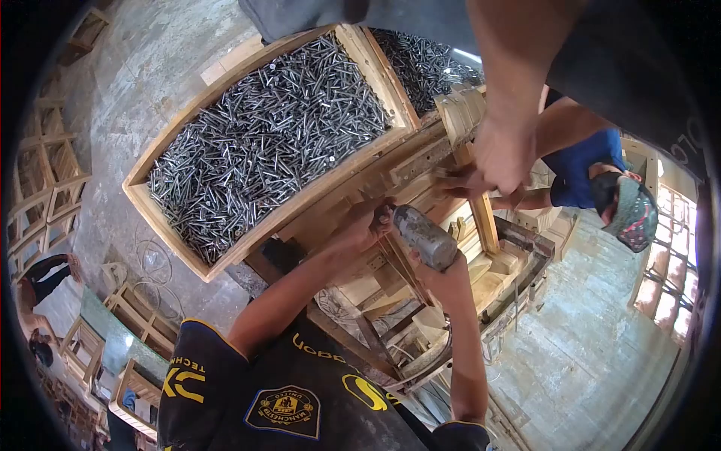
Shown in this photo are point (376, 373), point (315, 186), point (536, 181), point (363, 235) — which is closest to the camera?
point (315, 186)

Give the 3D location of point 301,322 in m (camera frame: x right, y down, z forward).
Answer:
(-0.105, 0.155, 0.385)

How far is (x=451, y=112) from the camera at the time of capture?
26.9 cm

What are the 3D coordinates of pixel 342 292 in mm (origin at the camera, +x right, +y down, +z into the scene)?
(-77, 244, 989)

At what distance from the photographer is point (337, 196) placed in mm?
323

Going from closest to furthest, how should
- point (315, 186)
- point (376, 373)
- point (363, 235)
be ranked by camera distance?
1. point (315, 186)
2. point (363, 235)
3. point (376, 373)

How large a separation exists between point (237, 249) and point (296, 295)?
0.109m

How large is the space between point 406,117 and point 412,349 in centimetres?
238.1

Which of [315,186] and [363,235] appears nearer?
[315,186]

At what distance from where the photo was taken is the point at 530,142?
0.176 m

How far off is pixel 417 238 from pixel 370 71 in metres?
0.237

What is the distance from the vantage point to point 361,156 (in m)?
0.281

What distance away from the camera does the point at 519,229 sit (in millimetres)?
927

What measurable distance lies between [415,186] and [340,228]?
242 mm

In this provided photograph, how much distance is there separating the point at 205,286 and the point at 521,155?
1.705 m

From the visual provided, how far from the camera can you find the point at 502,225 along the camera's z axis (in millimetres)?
1025

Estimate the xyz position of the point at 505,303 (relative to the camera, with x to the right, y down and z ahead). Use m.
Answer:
(0.591, 0.273, 0.776)

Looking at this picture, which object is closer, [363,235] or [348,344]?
[363,235]

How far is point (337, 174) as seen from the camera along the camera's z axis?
0.922ft

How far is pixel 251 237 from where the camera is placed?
0.274 meters

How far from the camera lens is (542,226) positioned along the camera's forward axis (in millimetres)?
1912

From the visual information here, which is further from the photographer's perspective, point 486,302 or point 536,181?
point 536,181

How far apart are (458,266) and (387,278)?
627 millimetres
